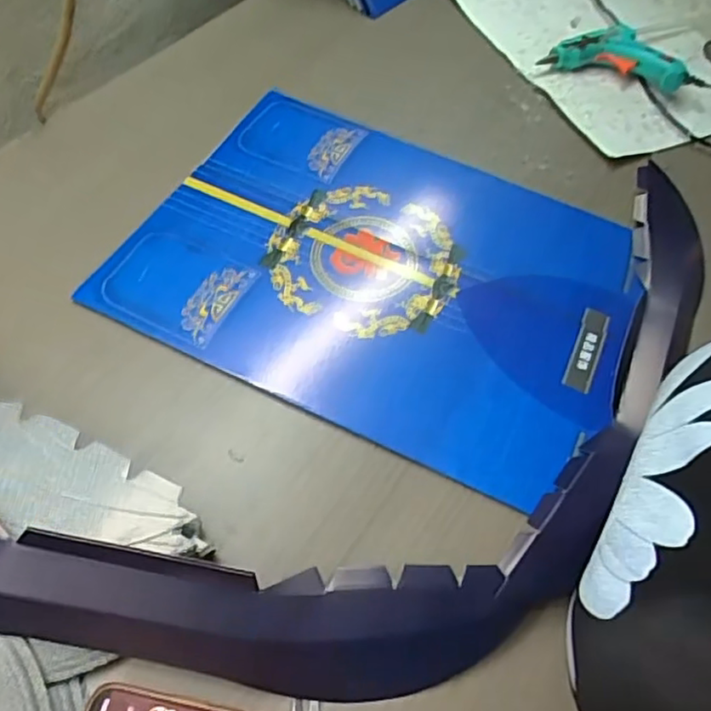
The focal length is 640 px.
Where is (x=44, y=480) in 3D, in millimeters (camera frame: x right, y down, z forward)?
(-171, 69, 356)

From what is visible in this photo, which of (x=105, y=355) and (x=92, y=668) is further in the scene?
(x=105, y=355)

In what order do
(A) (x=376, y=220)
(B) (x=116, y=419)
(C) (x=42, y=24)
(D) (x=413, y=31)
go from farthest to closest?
(D) (x=413, y=31)
(C) (x=42, y=24)
(A) (x=376, y=220)
(B) (x=116, y=419)

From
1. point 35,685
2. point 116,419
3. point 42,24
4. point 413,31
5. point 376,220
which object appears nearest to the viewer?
point 35,685

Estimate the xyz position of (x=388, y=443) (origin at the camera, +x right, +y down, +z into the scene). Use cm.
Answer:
(2.2, 5.8, 42.0)

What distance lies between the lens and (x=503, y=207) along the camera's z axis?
0.553m

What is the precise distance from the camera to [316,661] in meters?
0.334

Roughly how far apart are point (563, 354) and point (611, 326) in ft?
0.162

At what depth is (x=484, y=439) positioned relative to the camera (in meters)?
0.425

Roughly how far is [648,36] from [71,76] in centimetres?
65.3

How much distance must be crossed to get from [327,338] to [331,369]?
0.97 inches

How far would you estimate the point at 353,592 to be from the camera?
34.7 cm

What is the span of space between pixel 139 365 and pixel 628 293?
1.222 feet

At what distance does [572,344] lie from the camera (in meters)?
0.473

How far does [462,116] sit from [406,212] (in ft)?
0.478

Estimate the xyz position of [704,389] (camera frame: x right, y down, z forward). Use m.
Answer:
(0.167, 0.016, 0.302)

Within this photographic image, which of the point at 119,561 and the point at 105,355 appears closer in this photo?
the point at 119,561

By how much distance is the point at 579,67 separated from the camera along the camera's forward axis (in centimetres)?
67.0

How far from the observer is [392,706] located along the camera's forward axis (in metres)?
0.337

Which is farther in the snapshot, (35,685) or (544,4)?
(544,4)

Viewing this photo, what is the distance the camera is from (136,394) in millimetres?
431

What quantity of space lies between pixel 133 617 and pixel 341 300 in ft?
0.815

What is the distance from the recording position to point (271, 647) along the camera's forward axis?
333mm
